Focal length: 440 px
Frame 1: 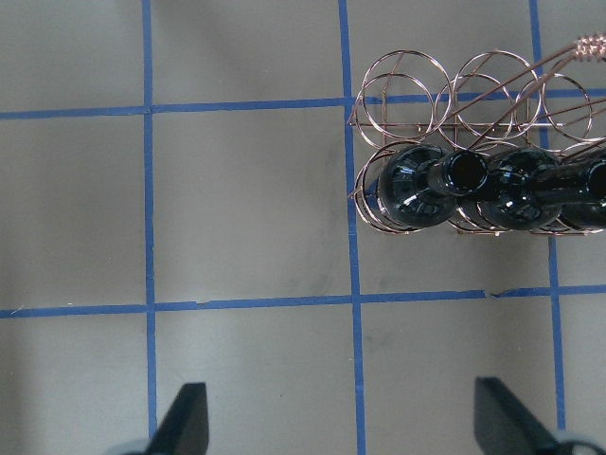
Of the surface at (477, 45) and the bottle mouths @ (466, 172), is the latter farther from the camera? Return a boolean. false
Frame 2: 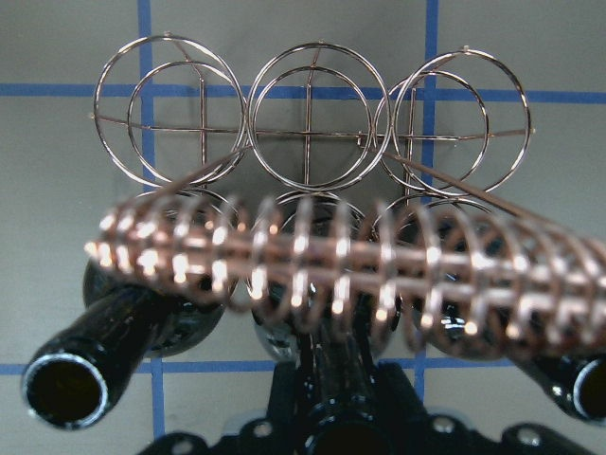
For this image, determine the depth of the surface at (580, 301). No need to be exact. around 141 mm
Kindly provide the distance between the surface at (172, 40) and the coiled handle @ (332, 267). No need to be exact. around 284 mm
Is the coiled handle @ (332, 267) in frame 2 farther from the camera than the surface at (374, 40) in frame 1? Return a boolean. false
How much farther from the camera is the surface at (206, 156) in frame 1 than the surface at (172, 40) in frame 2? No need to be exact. 179 mm
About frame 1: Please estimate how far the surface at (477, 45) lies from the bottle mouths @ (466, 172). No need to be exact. around 337 mm
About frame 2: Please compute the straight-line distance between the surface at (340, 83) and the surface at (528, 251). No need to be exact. around 245 mm
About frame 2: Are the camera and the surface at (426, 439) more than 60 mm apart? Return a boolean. true
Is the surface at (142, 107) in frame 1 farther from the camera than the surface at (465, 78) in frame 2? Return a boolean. true
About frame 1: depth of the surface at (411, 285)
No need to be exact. around 521 mm
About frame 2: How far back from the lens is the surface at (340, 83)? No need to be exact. around 365 mm
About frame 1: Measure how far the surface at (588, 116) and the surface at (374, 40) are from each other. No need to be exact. around 274 mm
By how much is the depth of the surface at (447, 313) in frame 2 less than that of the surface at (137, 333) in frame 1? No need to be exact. 310 mm
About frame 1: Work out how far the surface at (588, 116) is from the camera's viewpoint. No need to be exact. around 526 mm
